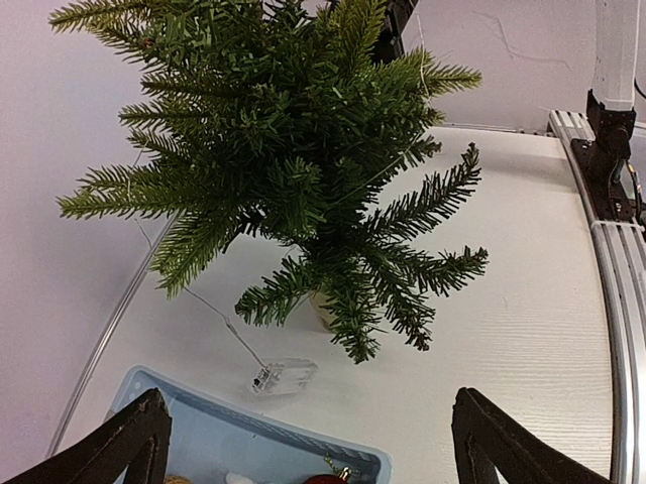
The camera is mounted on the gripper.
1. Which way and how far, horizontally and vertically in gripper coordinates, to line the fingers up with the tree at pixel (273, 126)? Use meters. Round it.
Left 0.02 meters and up 0.07 meters.
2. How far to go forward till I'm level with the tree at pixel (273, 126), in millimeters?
98 millimeters.
